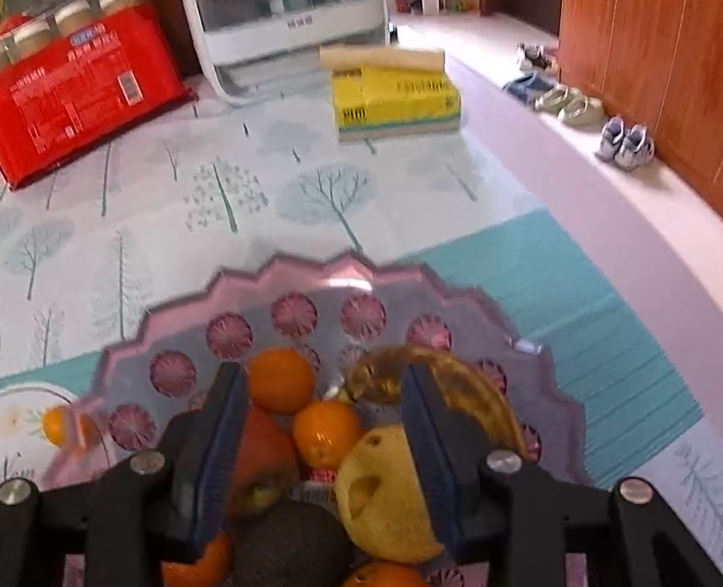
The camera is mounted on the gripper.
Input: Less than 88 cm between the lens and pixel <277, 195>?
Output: yes
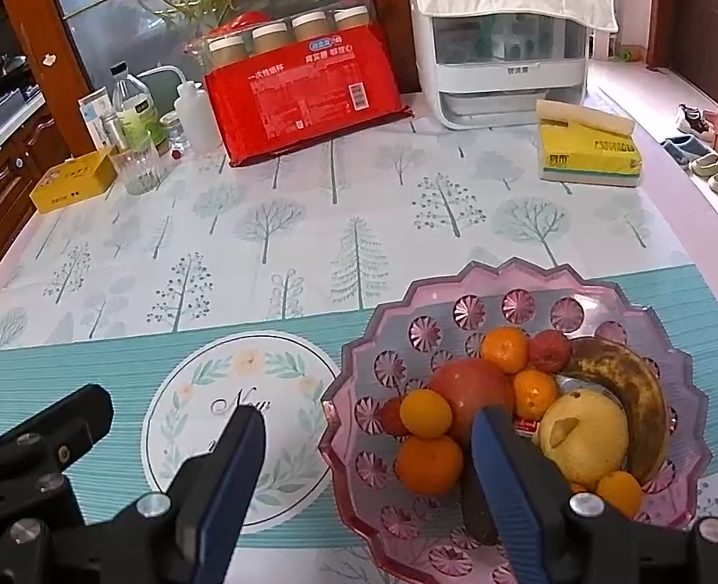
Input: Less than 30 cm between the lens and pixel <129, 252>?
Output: no
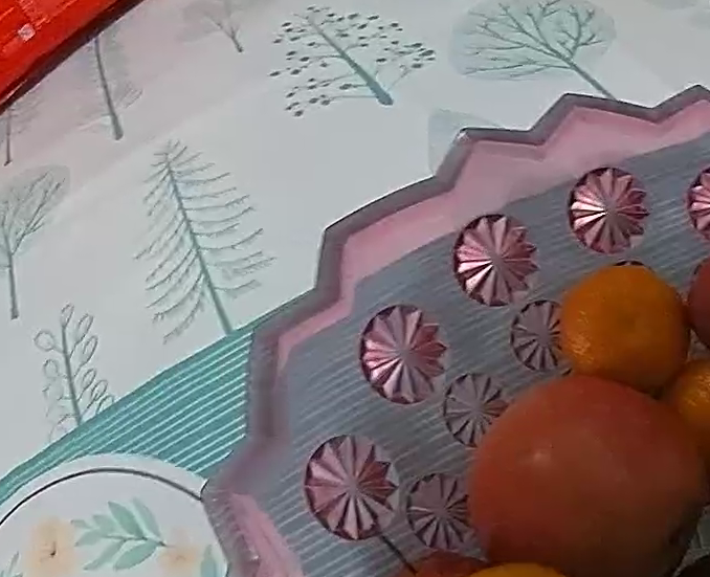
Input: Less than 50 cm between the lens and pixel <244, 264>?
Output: yes
